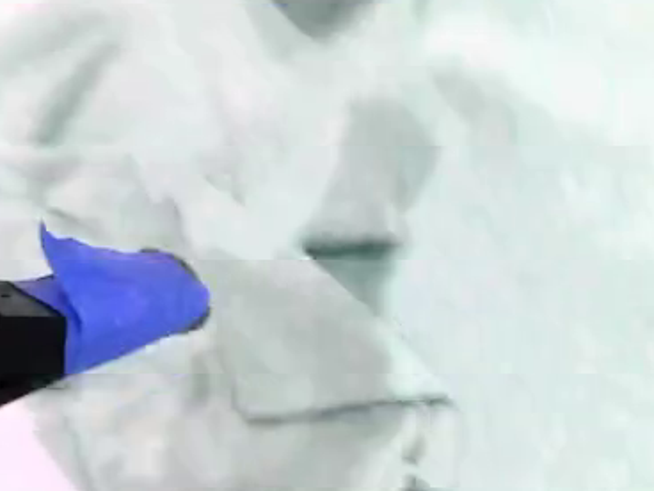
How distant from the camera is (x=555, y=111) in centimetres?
15.1

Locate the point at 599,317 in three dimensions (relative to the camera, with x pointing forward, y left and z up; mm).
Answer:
(138, -47, -14)

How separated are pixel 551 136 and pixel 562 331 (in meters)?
0.041

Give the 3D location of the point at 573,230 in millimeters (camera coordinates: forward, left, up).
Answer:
(144, -44, 3)

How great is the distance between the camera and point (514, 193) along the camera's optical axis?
15.2cm

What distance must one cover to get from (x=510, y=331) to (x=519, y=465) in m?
0.027

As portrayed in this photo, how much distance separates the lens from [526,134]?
0.153m

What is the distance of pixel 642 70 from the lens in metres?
0.145

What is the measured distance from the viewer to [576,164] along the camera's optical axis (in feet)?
0.482

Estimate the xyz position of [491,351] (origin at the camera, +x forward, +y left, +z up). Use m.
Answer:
(0.147, -0.031, -0.022)

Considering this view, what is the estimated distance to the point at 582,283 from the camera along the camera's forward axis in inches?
5.55

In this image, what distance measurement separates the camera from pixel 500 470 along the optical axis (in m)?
0.141

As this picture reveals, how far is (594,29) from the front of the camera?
15.1 centimetres

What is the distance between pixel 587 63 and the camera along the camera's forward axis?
151 millimetres
